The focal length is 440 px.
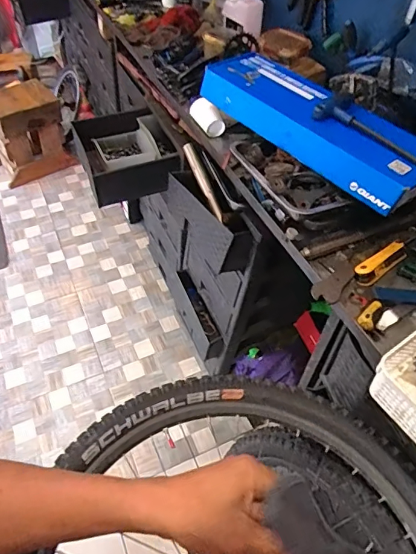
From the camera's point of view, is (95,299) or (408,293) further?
(95,299)

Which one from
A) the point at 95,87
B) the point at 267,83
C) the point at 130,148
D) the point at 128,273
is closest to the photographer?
the point at 267,83

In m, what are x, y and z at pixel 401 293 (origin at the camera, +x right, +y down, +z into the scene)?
(0.339, 0.028, 0.795)

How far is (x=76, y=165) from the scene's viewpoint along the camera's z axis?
2.26 m

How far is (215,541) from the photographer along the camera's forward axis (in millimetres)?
356

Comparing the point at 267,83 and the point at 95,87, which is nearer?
the point at 267,83

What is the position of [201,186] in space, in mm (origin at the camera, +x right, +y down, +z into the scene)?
(-19, -249, 1203)

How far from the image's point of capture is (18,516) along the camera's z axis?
14.45 inches

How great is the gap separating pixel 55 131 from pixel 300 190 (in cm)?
170.9

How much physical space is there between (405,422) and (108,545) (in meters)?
0.88

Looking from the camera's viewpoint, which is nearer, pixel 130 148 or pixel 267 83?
pixel 267 83

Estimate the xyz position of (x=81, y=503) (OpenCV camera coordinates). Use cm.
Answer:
(-10.3, 18.5, 37.2)

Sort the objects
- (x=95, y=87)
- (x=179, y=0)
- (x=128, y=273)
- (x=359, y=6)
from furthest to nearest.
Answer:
(x=95, y=87) > (x=128, y=273) > (x=179, y=0) > (x=359, y=6)

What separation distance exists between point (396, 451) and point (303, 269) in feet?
1.11

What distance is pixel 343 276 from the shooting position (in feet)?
2.71

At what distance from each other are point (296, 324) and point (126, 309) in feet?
2.24

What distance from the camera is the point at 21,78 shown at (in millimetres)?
2394

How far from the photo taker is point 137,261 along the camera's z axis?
193.6 centimetres

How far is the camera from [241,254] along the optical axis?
110.1 centimetres

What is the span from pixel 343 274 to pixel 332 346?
6.41 inches

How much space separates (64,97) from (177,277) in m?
1.43

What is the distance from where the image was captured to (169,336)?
5.631 feet

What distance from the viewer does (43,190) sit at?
218.9cm
